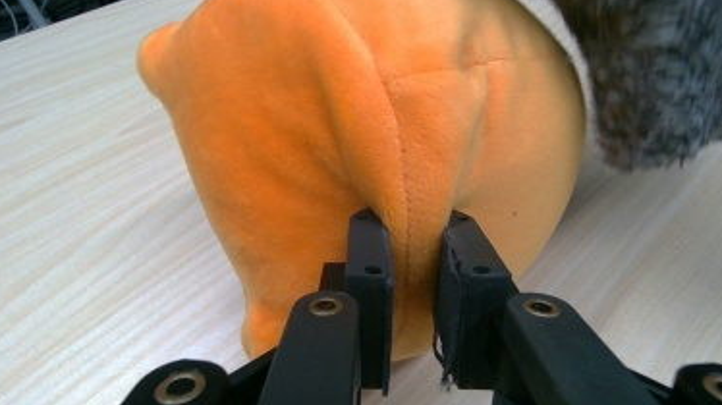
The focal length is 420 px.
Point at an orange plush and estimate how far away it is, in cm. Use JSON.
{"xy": [383, 101], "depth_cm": 10.1}
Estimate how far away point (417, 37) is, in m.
0.104
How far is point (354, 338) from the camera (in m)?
0.064
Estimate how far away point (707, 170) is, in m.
0.213
